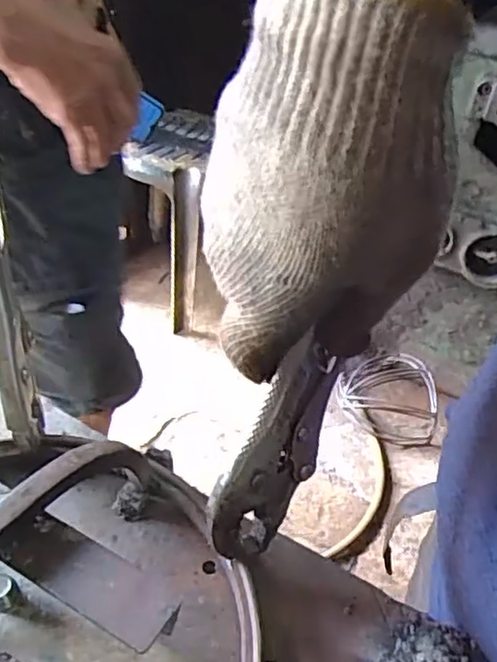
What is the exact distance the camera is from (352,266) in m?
0.202

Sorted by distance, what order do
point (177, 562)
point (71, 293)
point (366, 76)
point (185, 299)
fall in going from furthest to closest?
1. point (185, 299)
2. point (71, 293)
3. point (177, 562)
4. point (366, 76)

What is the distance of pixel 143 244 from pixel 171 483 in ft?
5.342

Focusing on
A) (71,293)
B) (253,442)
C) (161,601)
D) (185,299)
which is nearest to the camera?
(161,601)

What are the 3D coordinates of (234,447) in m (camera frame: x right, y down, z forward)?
(-0.031, 0.264, 1.433)

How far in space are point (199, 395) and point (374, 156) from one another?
135.6cm

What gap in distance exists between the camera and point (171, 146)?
1.492 meters

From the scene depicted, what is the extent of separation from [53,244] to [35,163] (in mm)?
86

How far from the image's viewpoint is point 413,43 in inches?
6.94

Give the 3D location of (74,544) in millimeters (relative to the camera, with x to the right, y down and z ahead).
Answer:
(-63, 77, 227)

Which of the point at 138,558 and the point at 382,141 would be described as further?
the point at 138,558

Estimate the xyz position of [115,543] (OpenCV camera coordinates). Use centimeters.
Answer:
(-6.9, 11.1, 32.8)

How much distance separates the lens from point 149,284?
5.905 ft

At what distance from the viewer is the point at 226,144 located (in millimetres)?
220

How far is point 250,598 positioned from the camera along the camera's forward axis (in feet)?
0.977

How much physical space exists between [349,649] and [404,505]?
178 millimetres

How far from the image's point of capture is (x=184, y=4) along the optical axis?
179.9 cm

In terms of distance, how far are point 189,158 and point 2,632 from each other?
4.293ft

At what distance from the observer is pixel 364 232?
0.196m

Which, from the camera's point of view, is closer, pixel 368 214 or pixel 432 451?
pixel 368 214

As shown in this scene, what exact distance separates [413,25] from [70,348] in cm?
66.7

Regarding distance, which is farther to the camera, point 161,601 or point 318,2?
point 161,601

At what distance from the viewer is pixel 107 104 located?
60.4 cm
